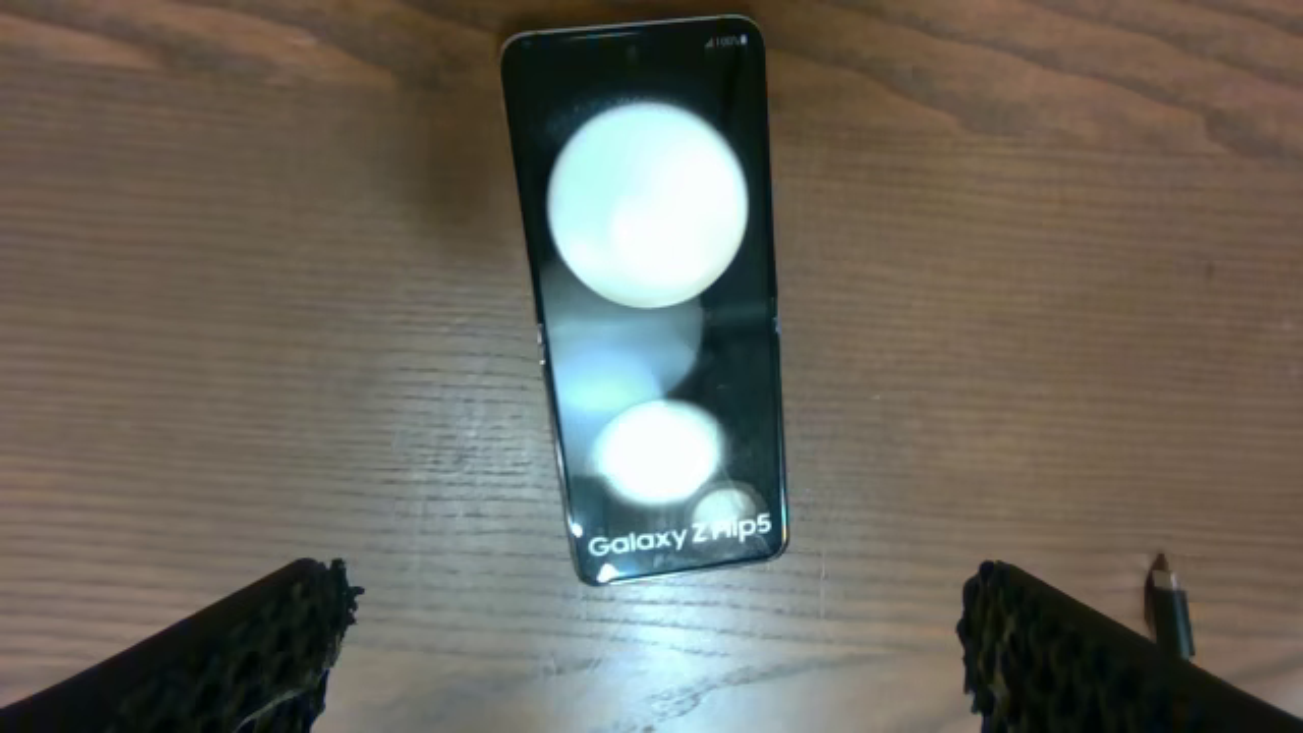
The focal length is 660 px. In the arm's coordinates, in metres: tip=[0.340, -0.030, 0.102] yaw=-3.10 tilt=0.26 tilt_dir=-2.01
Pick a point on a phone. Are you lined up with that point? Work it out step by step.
Phone: pixel (636, 94)
Where the gripper would land: (610, 401)
Offset right in the image ≈ 0.008 m
Offset up in the image ≈ 0.086 m
Image right, in the arm's axes = (cos(yaw), sin(yaw)) = (cos(-3.10), sin(-3.10)) = (-0.999, -0.042)
Image up, in the arm's axes = (-sin(yaw), cos(yaw)) = (0.042, -0.999)
Move = offset right × image right + offset up × image up = 0.008 × (-0.999, -0.042) + 0.086 × (0.042, -0.999) = (-0.004, -0.086) m
New position = tip + move = (0.340, -0.030) + (-0.004, -0.086) = (0.336, -0.116) m
Distance to move = √((-0.004)² + (-0.086)²) = 0.086 m
Lined up (within 0.02 m)? 0.086 ≥ 0.02, so no
